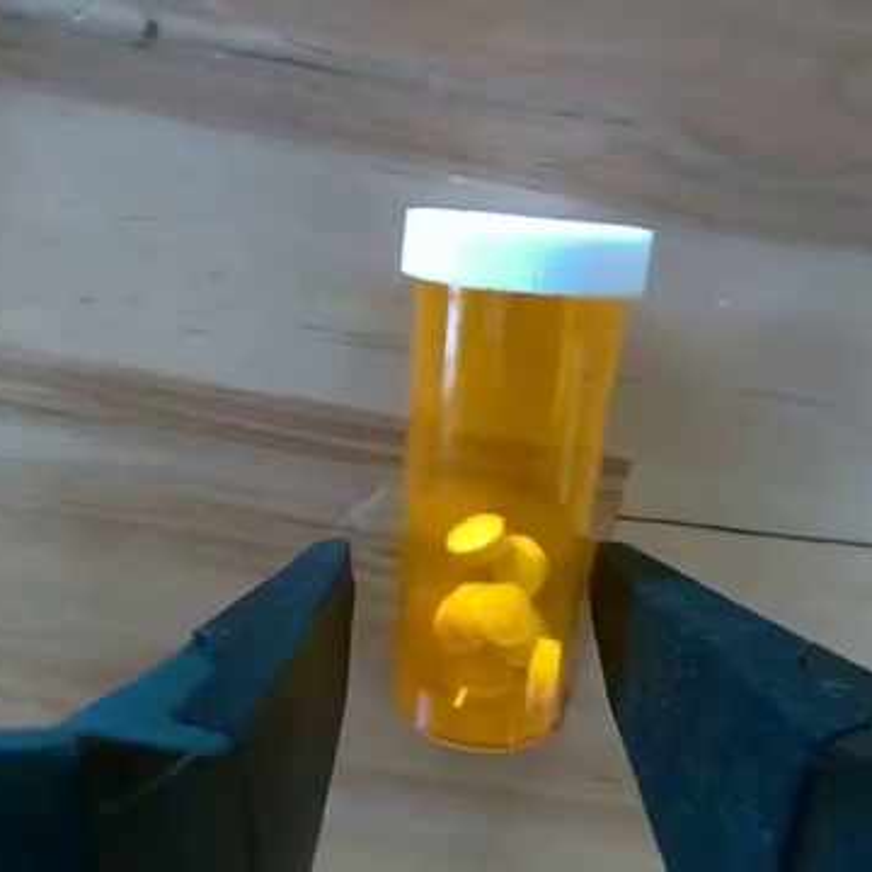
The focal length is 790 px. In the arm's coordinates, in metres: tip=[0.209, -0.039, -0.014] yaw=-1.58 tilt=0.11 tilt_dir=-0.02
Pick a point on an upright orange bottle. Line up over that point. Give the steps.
Upright orange bottle: pixel (512, 485)
Going straight down, the gripper lands at: (487, 579)
Gap right in the picture ≈ 0.001 m
Gap up in the picture ≈ 0.017 m
Picture right, in the arm's axes = (cos(yaw), sin(yaw)) = (cos(-1.58), sin(-1.58)) = (-0.009, -1.000)
Picture up, in the arm's axes = (-sin(yaw), cos(yaw)) = (1.000, -0.009)
Move = gap right * picture right + gap up * picture up = 0.001 * (-0.009, -1.000) + 0.017 * (1.000, -0.009) = (0.017, -0.001) m
Target = tip + move = (0.209, -0.039) + (0.017, -0.001) = (0.226, -0.040) m
Distance to move = sqrt(0.017^2 + (-0.001)^2) = 0.017 m
Lined up to begin with (within 0.02 m)? 0.017 < 0.02, so yes
